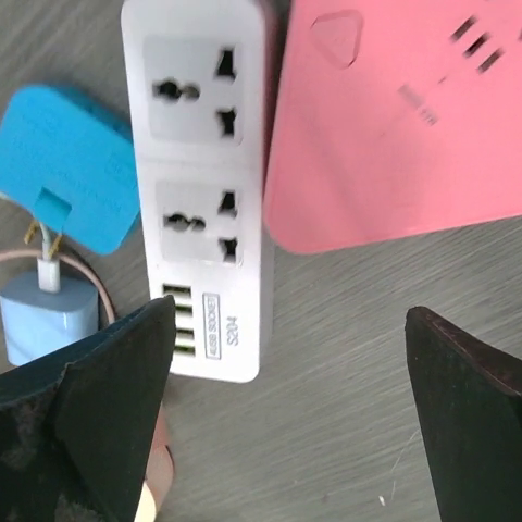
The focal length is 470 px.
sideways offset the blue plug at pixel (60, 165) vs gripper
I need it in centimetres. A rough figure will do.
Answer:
Left: 10 cm
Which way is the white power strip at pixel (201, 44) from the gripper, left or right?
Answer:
Left
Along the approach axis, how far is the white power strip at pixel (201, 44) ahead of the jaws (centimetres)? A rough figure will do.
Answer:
7 cm
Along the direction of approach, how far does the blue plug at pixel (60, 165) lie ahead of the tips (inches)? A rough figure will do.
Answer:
3 in
